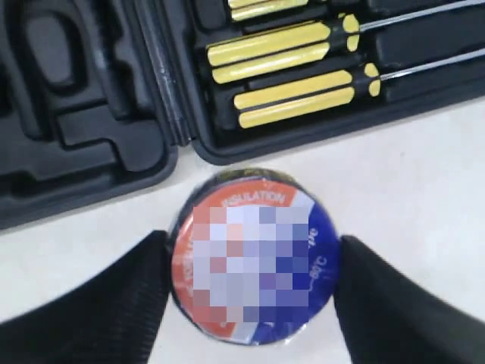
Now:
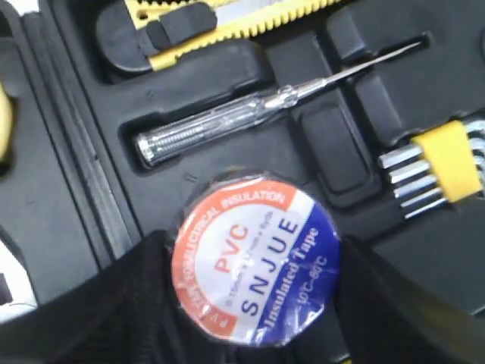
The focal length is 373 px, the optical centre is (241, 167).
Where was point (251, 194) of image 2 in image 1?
moved
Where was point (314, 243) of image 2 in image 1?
moved
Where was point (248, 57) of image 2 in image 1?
out of view
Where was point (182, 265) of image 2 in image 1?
moved
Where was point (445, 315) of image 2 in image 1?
on the gripper
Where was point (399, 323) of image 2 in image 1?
on the gripper
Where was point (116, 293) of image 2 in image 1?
on the gripper
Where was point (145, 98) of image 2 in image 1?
out of view
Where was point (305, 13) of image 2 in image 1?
out of view
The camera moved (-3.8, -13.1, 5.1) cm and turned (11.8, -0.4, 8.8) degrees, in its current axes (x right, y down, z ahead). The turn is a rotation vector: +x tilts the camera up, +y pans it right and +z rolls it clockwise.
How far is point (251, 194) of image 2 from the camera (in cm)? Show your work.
In image 1: it moved, so can't triangulate
Depth ≈ 10.6 cm
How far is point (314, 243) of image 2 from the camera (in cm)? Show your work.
In image 1: it moved, so can't triangulate
Depth ≈ 11.0 cm
